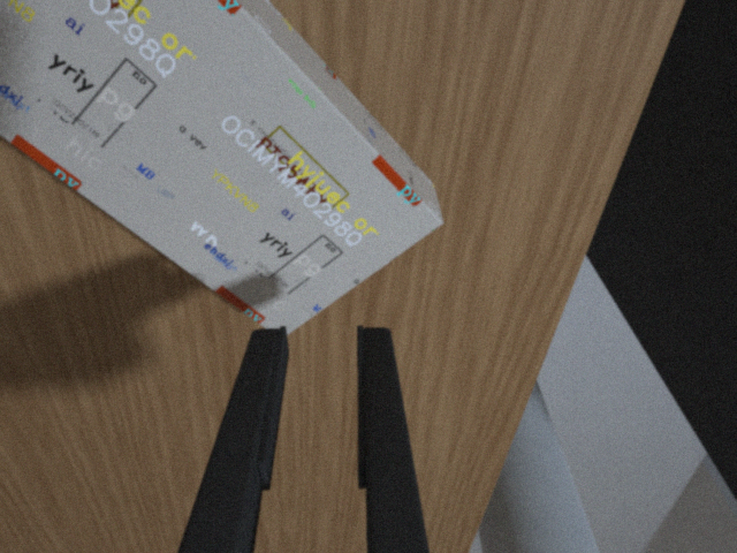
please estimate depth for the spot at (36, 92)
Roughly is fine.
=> 14 cm
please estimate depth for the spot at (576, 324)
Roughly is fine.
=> 120 cm
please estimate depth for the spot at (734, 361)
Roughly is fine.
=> 60 cm
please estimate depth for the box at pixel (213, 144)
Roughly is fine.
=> 15 cm
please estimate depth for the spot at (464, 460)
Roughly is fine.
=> 29 cm
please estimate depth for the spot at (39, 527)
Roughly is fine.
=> 33 cm
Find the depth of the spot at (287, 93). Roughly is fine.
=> 14 cm
